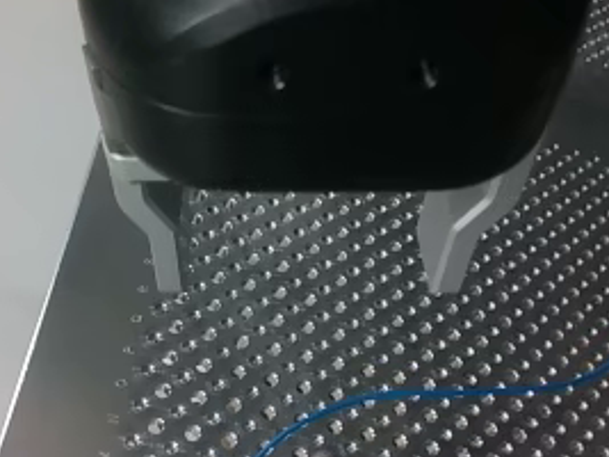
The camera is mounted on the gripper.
(1) What's farther from the viewpoint: the spot at pixel (x=199, y=391) or the spot at pixel (x=505, y=236)?
Solution: the spot at pixel (x=505, y=236)
(2) How much distance separates the camera from the spot at pixel (x=605, y=378)? No need to be exact. Write numbers in words.
Solution: nineteen inches
(3) camera to the spot at pixel (x=398, y=426) distance pls
No need to be exact. Write numbers in words.
Solution: sixteen inches
(4) Would you say the spot at pixel (x=106, y=234) sits under 30 inches away from the camera? True or false?
Solution: true
